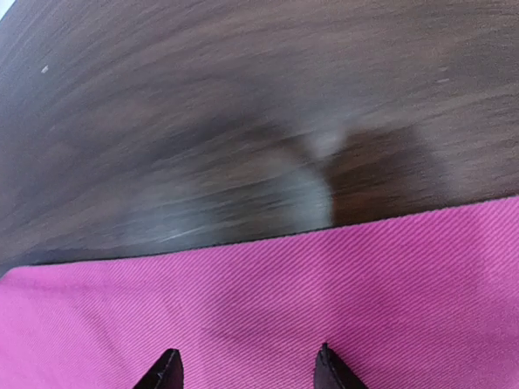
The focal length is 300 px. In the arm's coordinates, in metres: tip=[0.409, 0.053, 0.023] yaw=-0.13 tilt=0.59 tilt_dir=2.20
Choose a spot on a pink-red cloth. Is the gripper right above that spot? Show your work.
Pink-red cloth: at (411, 296)
Going straight down, the gripper lands at: (262, 351)
Gap right in the picture ~ 0.052 m
Gap up in the picture ~ 0.024 m
Picture right, in the arm's axes = (cos(yaw), sin(yaw)) = (cos(-0.13), sin(-0.13)) = (0.992, -0.130)
Picture up, in the arm's axes = (-sin(yaw), cos(yaw)) = (0.130, 0.992)
Move = gap right * picture right + gap up * picture up = 0.052 * (0.992, -0.130) + 0.024 * (0.130, 0.992) = (0.055, 0.017) m
Target = tip + move = (0.409, 0.053) + (0.055, 0.017) = (0.464, 0.070) m
Distance to move = sqrt(0.055**2 + 0.017**2) = 0.058 m
Lined up (within 0.02 m)? 0.058 >= 0.02, so no
